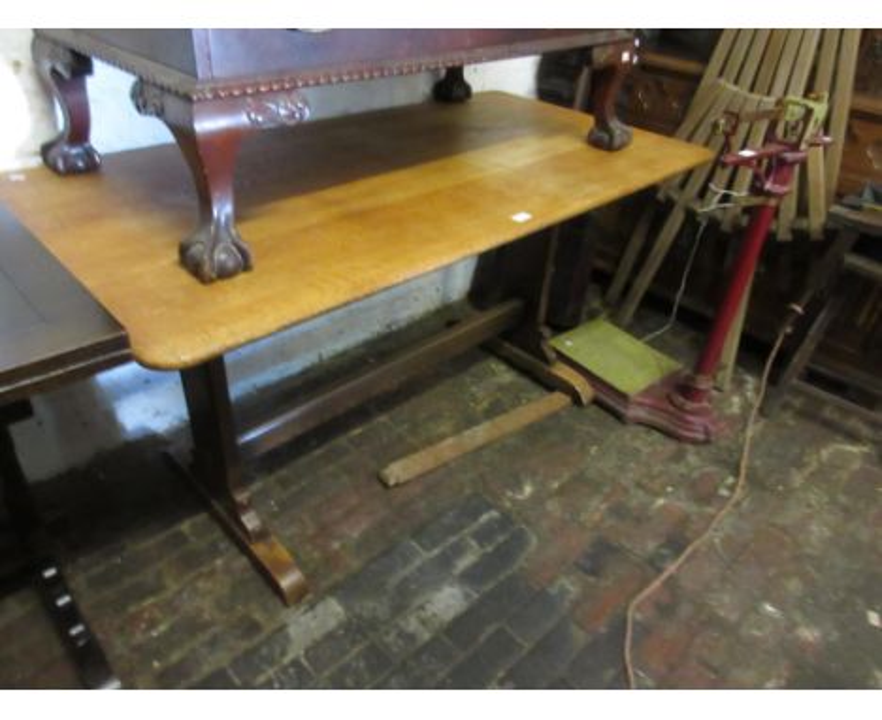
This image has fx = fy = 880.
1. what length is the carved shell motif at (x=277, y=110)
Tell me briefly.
Approximately 0.09 meters.
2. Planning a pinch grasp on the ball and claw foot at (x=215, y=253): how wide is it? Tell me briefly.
Probably around 0.11 meters.
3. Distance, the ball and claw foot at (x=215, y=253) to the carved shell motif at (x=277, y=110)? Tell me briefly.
Around 0.23 meters.
